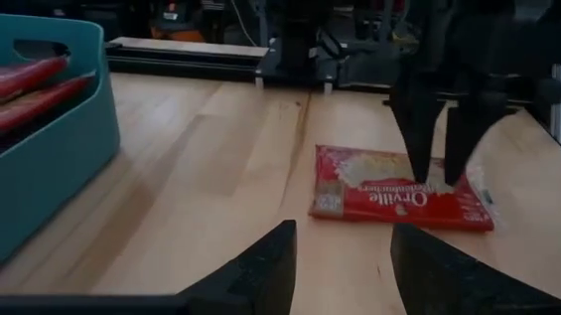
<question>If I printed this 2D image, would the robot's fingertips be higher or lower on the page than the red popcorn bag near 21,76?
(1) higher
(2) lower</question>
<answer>2</answer>
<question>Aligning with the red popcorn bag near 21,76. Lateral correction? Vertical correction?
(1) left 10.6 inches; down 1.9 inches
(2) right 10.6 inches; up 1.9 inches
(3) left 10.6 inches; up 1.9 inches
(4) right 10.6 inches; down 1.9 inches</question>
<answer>3</answer>
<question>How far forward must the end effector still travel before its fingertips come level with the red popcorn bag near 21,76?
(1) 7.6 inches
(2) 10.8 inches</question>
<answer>1</answer>
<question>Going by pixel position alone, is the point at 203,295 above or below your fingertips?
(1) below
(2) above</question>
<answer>1</answer>
